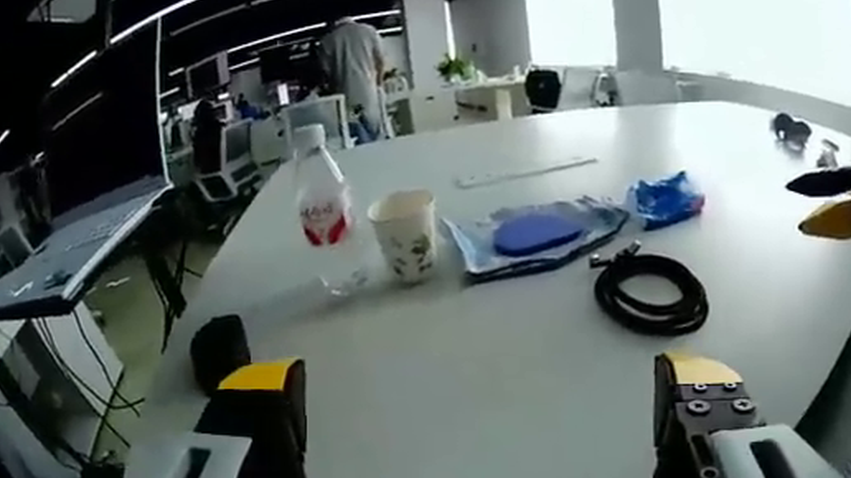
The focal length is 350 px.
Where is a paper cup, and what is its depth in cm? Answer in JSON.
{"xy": [399, 238], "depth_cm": 32.9}
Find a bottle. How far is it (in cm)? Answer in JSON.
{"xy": [324, 192], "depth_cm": 30.9}
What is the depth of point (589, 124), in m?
1.03
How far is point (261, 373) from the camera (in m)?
0.09
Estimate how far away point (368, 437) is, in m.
0.19
